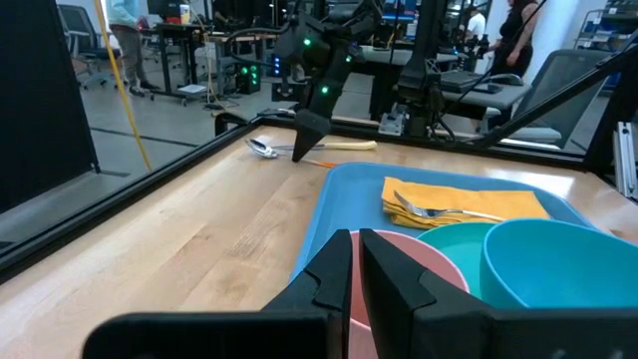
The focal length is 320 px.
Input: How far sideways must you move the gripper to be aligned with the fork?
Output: right 12.6 cm
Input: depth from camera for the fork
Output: 42.3 cm
